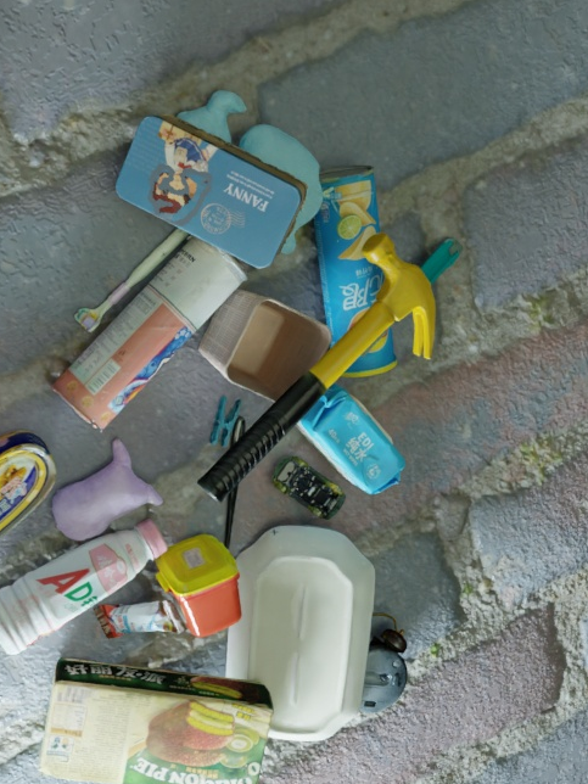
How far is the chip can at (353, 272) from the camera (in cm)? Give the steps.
Edges: (339, 168), (364, 377)
Physical size across the line of sight ≈ 22.0 cm
Apparent size = √((364 − 339)² + (377 − 168)²) = 210 px
Focal length ≈ 1120 px
Depth = focal length × physical size / apparent size = 1120 × 22.0 / 210 = 117.3 cm
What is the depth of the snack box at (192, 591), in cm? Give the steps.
Edges: (177, 542), (229, 627)
Physical size across the line of sight ≈ 10.7 cm
Apparent size = √((229 − 177)² + (627 − 542)²) = 100 px
Depth = focal length × physical size / apparent size = 1120 × 10.7 / 100 = 119.8 cm
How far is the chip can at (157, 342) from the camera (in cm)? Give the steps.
Edges: (224, 253), (75, 412)
Physical size across the line of sight ≈ 21.6 cm
Apparent size = √((224 − 75)² + (412 − 253)²) = 218 px
Depth = focal length × physical size / apparent size = 1120 × 21.6 / 218 = 111.0 cm
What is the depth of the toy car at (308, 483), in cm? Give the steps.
Edges: (277, 463), (338, 510)
Physical size across the line of sight ≈ 8.5 cm
Apparent size = √((338 − 277)² + (510 − 463)²) = 77 px
Depth = focal length × physical size / apparent size = 1120 × 8.5 / 77 = 123.6 cm
